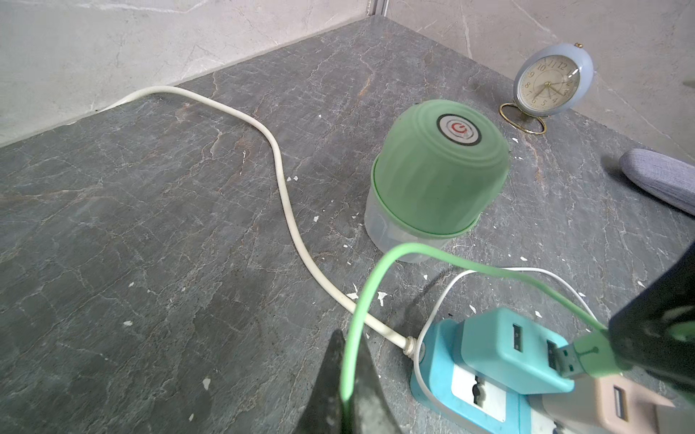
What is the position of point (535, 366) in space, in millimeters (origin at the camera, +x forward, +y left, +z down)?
(118, -92, 72)

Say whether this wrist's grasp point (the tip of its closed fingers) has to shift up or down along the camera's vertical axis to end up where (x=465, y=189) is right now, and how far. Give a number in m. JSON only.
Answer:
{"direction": "up", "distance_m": 0.061}

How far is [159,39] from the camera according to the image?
307 mm

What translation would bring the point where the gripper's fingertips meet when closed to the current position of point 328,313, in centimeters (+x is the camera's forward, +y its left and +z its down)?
(9.4, 1.5, 2.7)

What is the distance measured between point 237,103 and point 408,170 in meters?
0.261

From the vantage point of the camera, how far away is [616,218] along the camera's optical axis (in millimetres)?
295

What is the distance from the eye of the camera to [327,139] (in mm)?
299

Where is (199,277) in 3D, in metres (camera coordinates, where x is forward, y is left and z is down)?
(0.190, 0.116, 0.052)

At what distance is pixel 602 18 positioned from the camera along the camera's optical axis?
402 millimetres

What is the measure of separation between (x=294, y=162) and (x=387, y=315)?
17.4cm

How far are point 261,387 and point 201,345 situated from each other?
5.0cm

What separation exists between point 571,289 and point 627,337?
192 millimetres

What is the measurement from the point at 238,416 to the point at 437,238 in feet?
0.548

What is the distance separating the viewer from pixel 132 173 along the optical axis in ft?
0.764

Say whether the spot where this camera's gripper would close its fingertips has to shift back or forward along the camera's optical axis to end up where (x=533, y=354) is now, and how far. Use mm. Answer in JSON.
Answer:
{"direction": "forward", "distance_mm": 25}

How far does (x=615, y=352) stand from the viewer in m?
0.086

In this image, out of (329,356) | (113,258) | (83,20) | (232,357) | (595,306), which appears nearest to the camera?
(329,356)

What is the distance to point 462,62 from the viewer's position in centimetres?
47.6

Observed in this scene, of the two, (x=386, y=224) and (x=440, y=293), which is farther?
(x=440, y=293)

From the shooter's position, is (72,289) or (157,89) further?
(157,89)

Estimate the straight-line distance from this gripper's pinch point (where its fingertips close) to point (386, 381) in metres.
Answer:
0.103

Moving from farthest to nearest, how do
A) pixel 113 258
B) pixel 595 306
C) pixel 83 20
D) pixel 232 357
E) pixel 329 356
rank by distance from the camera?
1. pixel 83 20
2. pixel 595 306
3. pixel 113 258
4. pixel 232 357
5. pixel 329 356

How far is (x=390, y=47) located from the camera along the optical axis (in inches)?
18.41

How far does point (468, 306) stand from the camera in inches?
8.24

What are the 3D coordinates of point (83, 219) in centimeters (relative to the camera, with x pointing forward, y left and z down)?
(20.2, 21.9, 1.0)

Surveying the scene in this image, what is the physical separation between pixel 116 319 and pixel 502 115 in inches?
20.02
